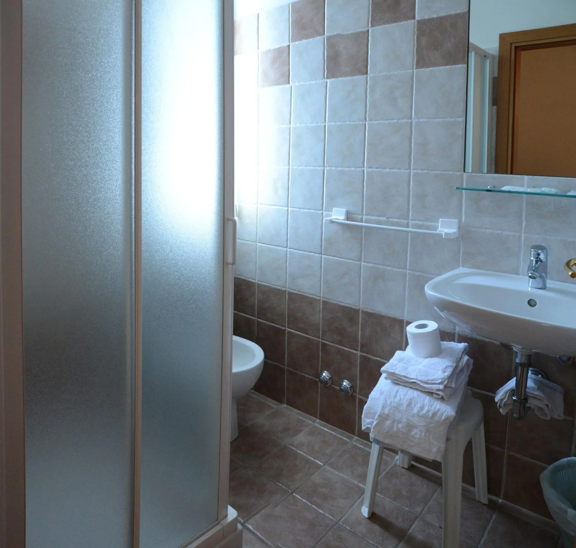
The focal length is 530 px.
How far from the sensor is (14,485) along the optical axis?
1.05m

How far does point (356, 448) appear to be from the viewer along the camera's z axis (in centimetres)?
233

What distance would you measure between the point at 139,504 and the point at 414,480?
1.23 meters

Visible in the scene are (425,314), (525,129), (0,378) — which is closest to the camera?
(0,378)

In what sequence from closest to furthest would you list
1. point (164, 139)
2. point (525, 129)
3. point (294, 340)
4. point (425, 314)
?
point (164, 139)
point (525, 129)
point (425, 314)
point (294, 340)

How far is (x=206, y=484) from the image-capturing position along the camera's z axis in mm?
1486

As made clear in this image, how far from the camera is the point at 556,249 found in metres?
1.76

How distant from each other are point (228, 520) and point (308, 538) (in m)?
0.39

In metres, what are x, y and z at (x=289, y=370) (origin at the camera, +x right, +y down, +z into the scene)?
(0.01, 0.48, 2.64)

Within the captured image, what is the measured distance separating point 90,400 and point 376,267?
1367mm

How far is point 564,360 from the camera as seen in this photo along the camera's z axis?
1.76 meters

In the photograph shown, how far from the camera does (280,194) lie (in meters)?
2.53

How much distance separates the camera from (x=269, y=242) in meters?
2.62

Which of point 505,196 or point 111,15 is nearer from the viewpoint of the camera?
point 111,15

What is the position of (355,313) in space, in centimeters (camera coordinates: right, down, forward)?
(30, 17, 232)

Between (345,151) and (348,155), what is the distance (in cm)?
2

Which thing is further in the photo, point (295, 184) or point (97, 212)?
point (295, 184)

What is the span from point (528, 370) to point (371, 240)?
2.65 feet

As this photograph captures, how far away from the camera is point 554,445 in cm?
185

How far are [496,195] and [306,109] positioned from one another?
3.06ft

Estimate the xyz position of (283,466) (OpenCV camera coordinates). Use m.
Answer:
(-0.02, 0.80, 2.21)

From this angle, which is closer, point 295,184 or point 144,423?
point 144,423

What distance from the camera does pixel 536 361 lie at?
1847 millimetres
